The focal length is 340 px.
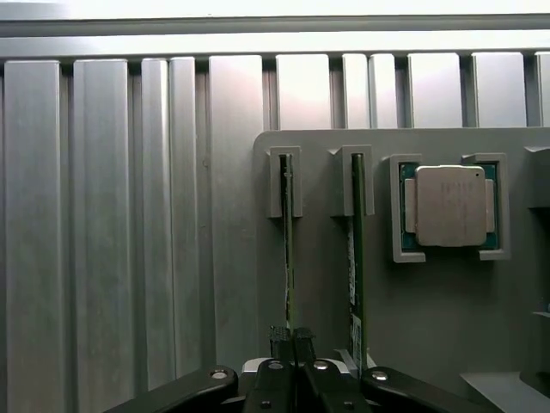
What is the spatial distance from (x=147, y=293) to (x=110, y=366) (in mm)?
47

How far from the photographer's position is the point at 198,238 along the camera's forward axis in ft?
0.641

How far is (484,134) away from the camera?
0.195 m

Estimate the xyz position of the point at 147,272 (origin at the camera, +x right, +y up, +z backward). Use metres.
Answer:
(-0.073, -0.035, -0.194)

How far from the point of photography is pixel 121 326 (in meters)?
0.192

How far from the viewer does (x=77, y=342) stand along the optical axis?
191 millimetres

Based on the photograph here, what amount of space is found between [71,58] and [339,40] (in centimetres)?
16.0

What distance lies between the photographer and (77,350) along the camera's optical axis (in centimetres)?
19.1

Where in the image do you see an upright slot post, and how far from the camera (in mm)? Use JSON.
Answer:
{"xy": [284, 182], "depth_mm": 167}

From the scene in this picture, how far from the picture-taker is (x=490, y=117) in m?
0.201

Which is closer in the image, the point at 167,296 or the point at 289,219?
the point at 289,219

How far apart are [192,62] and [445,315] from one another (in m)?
0.207

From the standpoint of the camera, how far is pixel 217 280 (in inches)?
7.60

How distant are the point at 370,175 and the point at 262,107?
0.076 metres

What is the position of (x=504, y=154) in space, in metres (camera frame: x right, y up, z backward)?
(0.125, 0.030, -0.182)

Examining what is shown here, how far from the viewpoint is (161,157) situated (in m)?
0.196

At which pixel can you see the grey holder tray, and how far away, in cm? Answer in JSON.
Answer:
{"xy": [430, 336], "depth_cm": 18.9}

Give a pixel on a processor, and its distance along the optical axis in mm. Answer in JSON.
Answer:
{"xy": [449, 206], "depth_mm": 177}

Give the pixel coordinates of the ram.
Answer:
[290,249]

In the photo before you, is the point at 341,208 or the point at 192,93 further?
the point at 192,93
